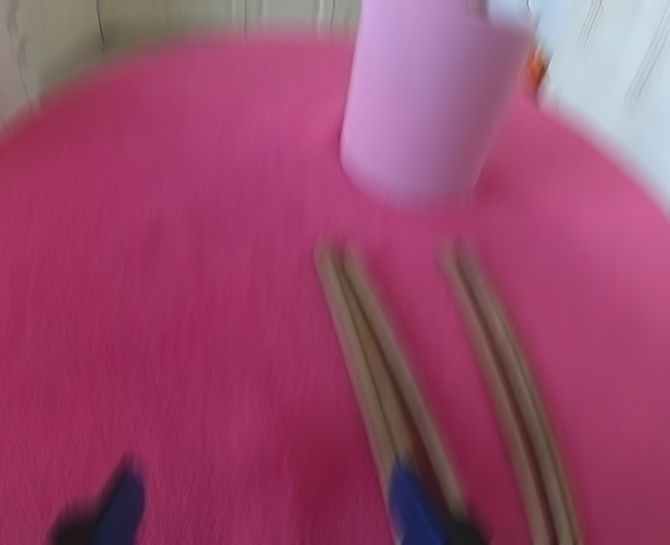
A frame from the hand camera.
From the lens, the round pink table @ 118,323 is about 15.6 cm away.
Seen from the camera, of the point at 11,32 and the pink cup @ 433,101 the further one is the point at 11,32.
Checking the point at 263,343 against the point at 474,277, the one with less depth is the point at 263,343.
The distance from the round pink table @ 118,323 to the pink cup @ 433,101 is 16.3 cm.
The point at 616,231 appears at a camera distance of 26.0 cm.
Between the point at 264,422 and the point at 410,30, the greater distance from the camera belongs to the point at 410,30.
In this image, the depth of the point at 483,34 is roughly 15.3 cm.
